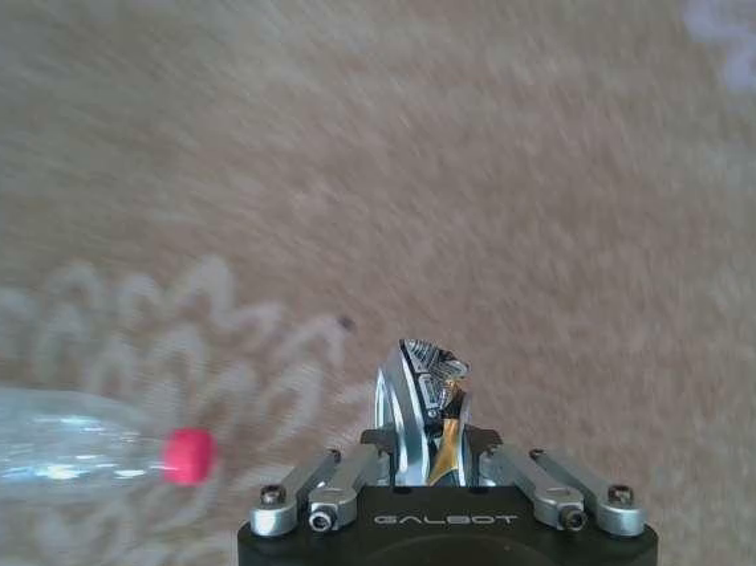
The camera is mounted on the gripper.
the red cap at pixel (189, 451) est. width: 0.03 metres
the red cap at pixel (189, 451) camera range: 0.29 metres
